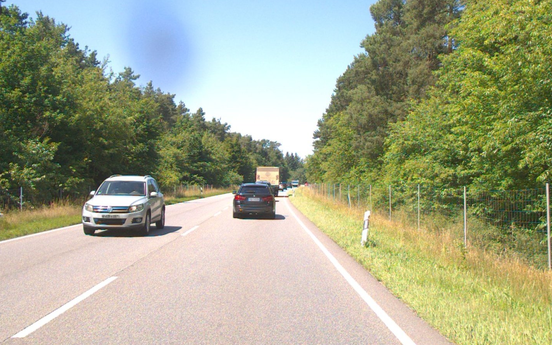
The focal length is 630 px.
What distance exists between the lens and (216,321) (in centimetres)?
689

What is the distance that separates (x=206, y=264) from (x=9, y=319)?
16.7 ft

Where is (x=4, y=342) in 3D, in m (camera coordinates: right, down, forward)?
(-2.58, 1.53, 5.91)

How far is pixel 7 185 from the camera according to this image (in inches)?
1128

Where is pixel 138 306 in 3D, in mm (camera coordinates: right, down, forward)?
(-1703, 1576, 7715)

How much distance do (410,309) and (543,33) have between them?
25.4 ft

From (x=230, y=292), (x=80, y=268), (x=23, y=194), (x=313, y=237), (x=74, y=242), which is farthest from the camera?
(x=23, y=194)

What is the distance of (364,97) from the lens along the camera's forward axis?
5755cm

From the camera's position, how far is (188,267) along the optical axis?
11.4 m

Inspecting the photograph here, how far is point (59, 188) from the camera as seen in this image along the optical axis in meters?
34.7

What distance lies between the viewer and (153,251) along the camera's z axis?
45.3 feet

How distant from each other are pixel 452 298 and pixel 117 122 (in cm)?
3518

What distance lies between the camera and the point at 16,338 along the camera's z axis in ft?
19.7

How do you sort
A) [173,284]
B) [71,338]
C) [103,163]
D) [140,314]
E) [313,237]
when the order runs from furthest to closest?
[103,163] > [313,237] > [173,284] > [140,314] > [71,338]

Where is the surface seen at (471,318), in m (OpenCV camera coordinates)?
(2.03, 1.44, 6.48)

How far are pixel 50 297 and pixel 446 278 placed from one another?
217 inches

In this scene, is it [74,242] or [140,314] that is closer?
[140,314]

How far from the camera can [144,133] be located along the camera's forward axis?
184 feet

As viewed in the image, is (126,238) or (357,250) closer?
(357,250)

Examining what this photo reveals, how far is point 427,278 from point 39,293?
5.48 metres

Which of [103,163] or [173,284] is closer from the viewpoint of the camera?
[173,284]

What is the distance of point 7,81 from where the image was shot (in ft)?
116

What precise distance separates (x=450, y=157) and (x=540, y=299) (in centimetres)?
1995
